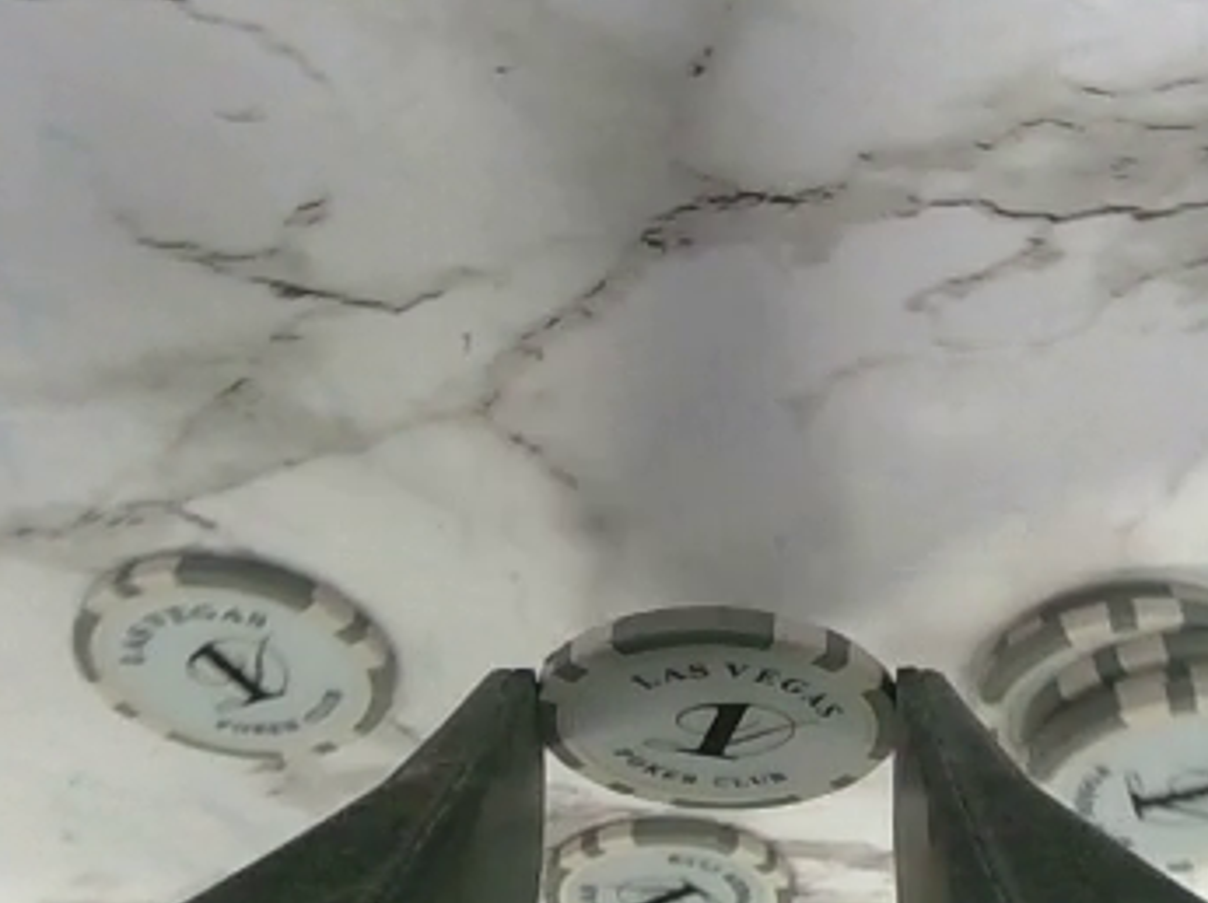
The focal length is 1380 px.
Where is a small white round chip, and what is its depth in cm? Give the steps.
Location: (225, 652)
Edge pixels: (74, 627), (392, 680)
Size in the image = √((392 - 74)² + (680 - 627)²) = 322 px
Actual size ≈ 3.9 cm
Depth = focal length × actual size / size in the image = 1380 × 3.9 / 322 = 16.7 cm
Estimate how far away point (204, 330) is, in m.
0.141
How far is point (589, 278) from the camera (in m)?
0.136
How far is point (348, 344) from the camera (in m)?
0.142
